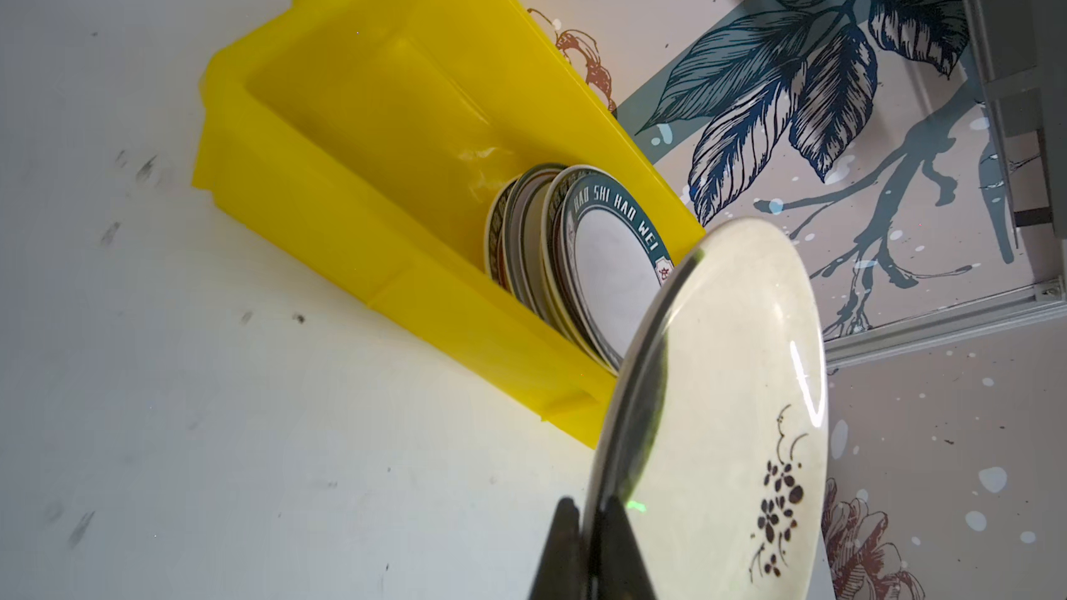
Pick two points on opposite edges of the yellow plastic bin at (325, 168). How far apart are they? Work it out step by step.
Physical span ≈ 24.6 cm
Edge pixels: (367, 306), (545, 35)
Span in pixels = √((545 - 367)² + (306 - 35)²) = 324 px
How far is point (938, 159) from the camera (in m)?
0.493
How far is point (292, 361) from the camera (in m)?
0.233
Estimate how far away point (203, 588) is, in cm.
18.1
